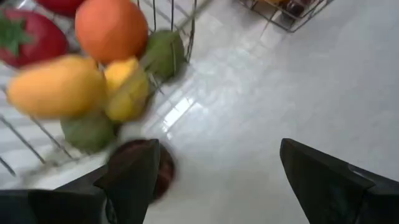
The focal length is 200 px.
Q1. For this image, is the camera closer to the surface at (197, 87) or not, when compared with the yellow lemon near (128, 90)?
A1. No

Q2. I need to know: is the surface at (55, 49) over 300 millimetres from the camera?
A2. No

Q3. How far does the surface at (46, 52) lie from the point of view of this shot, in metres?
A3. ~0.200 metres

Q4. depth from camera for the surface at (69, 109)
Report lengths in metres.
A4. ~0.163 metres

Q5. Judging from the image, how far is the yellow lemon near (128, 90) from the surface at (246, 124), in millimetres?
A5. ~144 millimetres

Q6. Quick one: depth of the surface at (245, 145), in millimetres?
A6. ~248 millimetres

